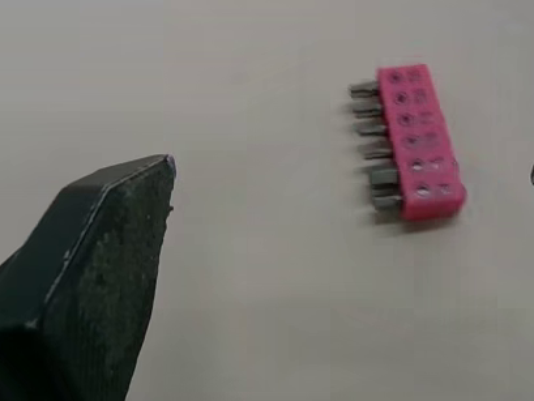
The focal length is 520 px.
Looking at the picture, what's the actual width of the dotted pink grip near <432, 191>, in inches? 0.6 in
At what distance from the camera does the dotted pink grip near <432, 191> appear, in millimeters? 140 mm
